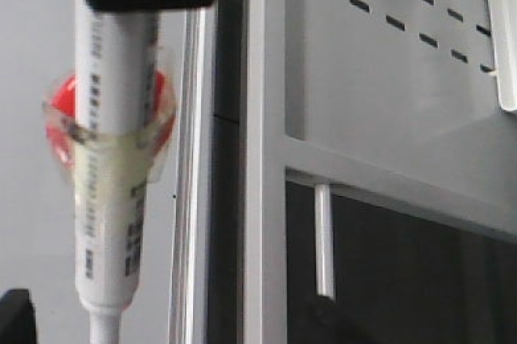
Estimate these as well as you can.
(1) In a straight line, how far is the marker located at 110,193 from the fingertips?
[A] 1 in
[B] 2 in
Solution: [A]
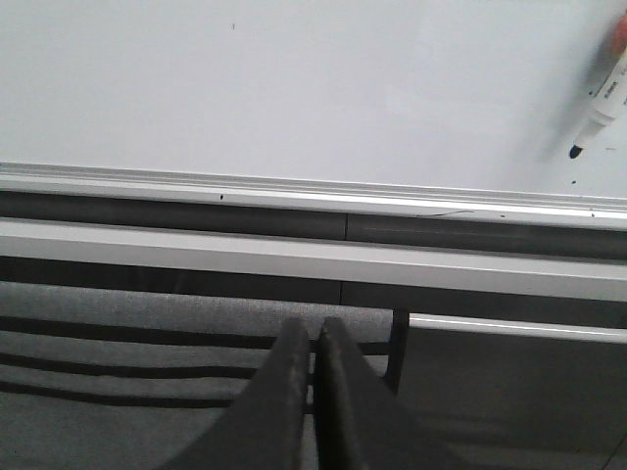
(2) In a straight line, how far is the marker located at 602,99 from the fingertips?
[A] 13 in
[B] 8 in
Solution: [B]
